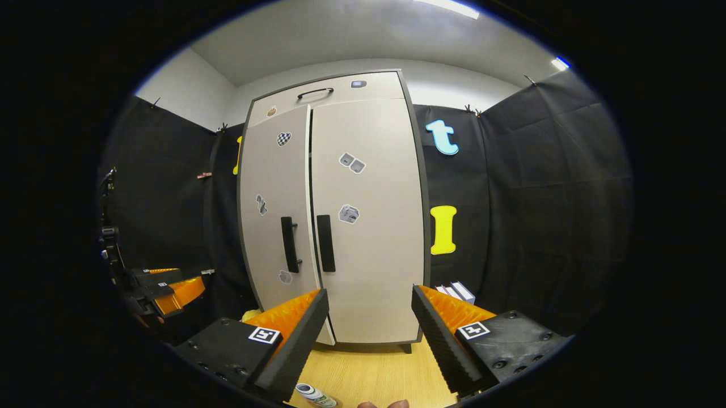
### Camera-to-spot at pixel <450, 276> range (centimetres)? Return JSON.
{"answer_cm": 104.6}

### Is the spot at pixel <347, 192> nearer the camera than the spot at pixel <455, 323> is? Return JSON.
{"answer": false}

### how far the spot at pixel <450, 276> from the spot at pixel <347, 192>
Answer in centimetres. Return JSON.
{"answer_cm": 105.0}

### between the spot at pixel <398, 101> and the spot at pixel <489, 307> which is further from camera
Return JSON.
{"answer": "spot at pixel <489, 307>"}

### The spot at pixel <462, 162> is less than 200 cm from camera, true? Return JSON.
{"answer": true}

